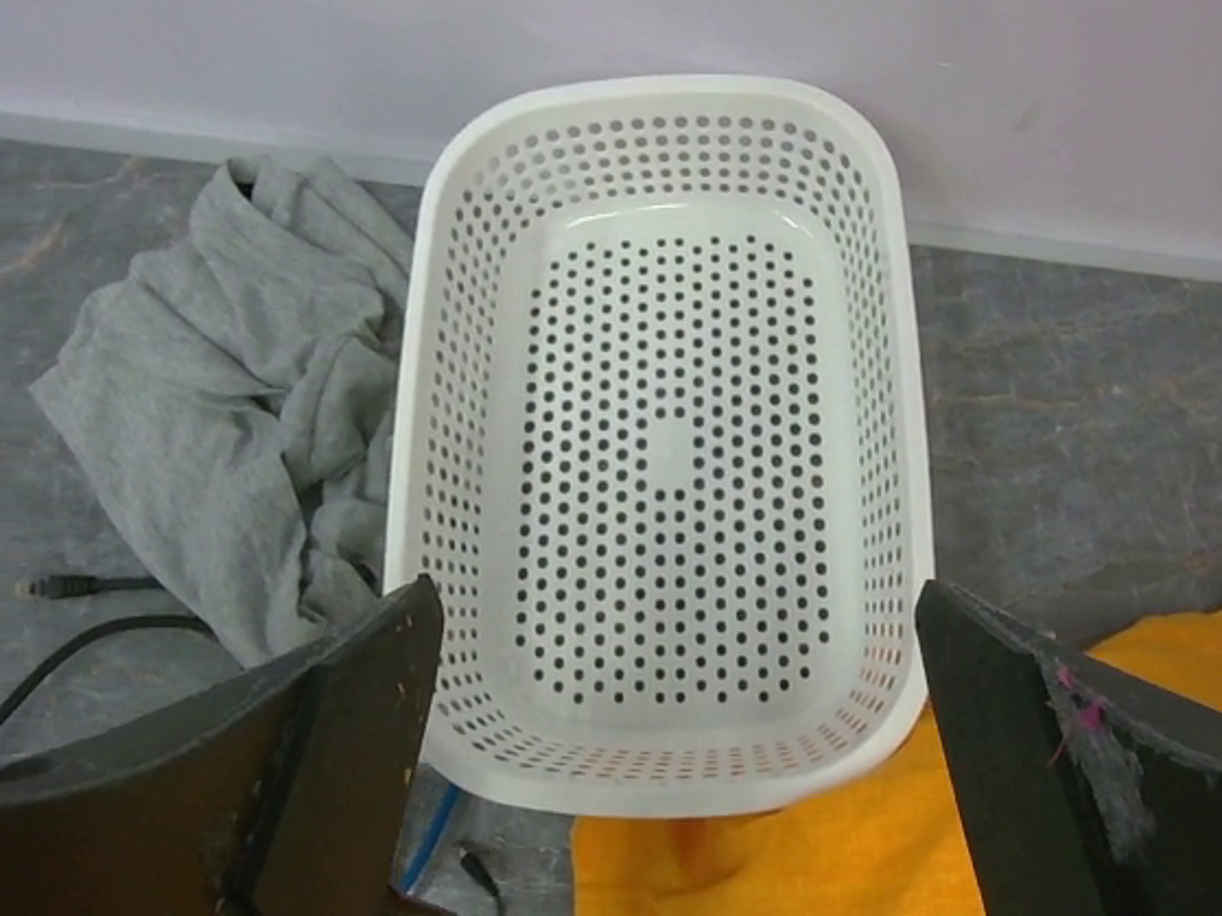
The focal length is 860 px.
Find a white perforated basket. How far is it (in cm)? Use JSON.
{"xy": [890, 394], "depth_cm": 40.9}
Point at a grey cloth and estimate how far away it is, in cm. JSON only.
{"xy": [191, 416], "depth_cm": 48.3}
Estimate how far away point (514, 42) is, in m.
0.437
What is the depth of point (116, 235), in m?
0.550
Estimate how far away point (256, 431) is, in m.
0.478
